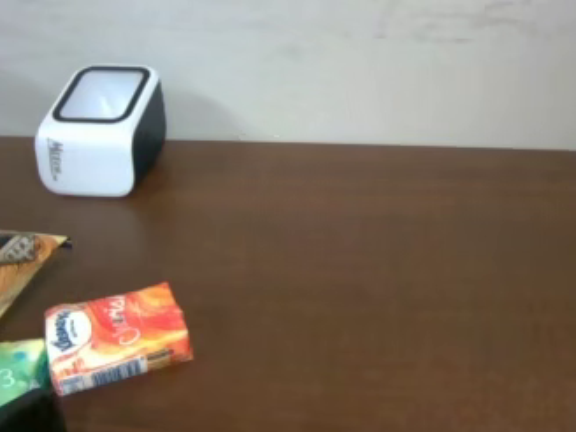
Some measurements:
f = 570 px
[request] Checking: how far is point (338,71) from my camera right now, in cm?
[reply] About 59.2 cm
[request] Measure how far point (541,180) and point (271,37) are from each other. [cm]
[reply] About 30.7 cm
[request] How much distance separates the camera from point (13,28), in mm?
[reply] About 620 mm
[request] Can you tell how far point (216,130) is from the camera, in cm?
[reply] About 64.7 cm
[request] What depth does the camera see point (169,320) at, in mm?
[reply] About 347 mm
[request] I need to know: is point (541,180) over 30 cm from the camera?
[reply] Yes
